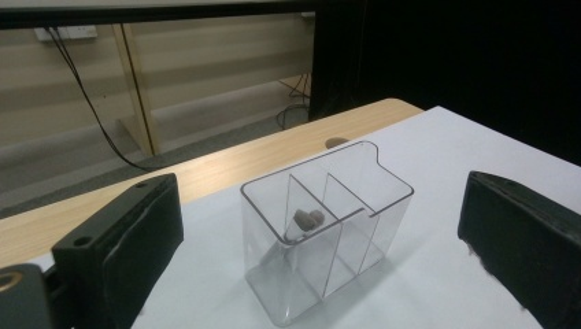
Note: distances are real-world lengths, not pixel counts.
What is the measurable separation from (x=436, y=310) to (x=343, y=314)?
0.264ft

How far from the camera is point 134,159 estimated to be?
149.9 cm

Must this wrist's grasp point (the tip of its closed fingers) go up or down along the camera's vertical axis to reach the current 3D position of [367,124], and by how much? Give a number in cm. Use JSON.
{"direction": "up", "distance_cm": 8.3}

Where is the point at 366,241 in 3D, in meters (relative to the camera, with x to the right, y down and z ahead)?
(0.059, 0.060, 0.231)

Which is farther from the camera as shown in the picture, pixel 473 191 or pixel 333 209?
pixel 333 209

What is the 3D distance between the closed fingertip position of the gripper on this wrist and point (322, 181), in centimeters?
13.8

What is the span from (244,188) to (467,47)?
106.8 centimetres

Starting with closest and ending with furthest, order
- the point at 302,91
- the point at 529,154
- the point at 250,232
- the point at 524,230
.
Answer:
the point at 524,230, the point at 250,232, the point at 529,154, the point at 302,91

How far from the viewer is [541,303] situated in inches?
2.61

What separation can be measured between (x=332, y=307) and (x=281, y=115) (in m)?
1.813

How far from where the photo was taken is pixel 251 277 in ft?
0.795

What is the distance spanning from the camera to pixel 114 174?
1.394 meters

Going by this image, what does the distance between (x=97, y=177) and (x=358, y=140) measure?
4.440 feet

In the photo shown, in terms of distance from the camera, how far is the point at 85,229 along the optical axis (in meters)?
0.061

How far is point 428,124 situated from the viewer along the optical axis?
0.522 meters

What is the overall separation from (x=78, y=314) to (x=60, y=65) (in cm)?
131.5

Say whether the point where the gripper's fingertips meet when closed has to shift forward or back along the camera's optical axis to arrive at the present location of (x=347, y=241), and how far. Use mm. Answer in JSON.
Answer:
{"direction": "forward", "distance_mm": 95}

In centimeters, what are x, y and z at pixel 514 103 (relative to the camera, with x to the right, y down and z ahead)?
(68.3, -18.7, 90.0)

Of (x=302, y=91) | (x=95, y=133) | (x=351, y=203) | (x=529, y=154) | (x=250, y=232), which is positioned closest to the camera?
(x=250, y=232)

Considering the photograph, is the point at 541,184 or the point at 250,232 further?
the point at 541,184

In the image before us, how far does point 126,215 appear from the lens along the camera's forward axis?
67 millimetres

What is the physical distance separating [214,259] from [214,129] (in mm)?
1586

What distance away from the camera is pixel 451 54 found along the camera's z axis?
1029 mm

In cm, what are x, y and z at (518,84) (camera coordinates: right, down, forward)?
(67.8, -24.0, 87.7)

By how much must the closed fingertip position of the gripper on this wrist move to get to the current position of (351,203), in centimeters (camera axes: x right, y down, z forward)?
(3.9, 2.4, 12.4)

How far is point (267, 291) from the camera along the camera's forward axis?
0.715 feet
